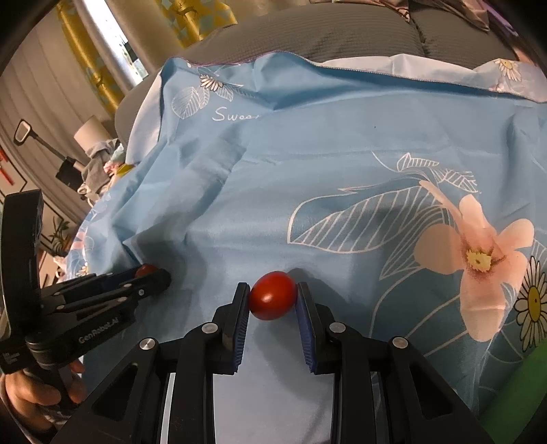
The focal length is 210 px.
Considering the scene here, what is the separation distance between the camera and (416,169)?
0.453 feet

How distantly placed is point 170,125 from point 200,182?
0.233 meters

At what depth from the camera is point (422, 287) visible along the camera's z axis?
79 mm

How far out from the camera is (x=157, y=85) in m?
0.308

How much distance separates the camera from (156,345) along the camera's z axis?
0.209ft

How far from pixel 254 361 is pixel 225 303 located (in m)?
0.049

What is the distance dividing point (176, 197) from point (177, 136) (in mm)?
208

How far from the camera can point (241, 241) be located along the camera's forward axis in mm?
146

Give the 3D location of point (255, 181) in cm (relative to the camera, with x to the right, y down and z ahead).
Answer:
(-1.7, -5.1, 19.8)

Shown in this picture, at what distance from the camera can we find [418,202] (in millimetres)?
99

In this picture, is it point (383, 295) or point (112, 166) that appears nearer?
point (383, 295)

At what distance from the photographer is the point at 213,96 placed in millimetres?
329

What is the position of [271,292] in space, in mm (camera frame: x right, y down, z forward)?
(0, 30, 107)

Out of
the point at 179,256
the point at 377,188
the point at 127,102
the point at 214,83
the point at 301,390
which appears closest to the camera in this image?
the point at 301,390

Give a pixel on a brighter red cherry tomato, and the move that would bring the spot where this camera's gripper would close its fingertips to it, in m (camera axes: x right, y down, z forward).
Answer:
(273, 300), offset (0.000, -0.002, -0.023)

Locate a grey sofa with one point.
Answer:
(307, 38)

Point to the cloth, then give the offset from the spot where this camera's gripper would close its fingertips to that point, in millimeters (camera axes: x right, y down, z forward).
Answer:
(342, 136), offset (76, -145, 78)

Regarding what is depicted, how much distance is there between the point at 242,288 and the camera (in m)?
0.111

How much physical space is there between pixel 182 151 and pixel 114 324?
0.906 feet

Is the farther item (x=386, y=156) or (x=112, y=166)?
(x=112, y=166)
